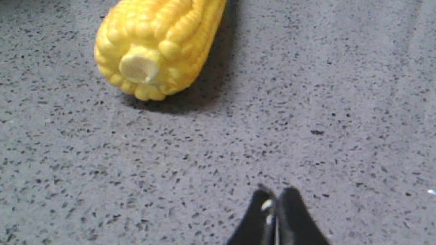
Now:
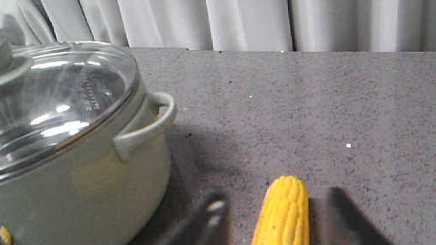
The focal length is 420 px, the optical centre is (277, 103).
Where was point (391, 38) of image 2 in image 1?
out of view
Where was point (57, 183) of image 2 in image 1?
out of view
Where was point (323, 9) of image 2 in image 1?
out of view
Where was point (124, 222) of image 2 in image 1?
out of view
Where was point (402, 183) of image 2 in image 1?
out of view
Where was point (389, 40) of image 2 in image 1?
out of view
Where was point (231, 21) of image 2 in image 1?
out of view
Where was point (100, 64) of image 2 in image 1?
out of view
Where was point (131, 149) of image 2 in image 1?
out of view
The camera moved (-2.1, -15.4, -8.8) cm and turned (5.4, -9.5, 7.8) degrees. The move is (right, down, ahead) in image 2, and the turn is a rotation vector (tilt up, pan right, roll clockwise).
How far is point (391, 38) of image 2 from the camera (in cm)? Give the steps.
Match in image 1: out of view, so can't triangulate
Depth ≈ 68.3 cm
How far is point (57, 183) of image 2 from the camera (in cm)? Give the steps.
Match in image 1: out of view, so can't triangulate
Depth ≈ 31.2 cm
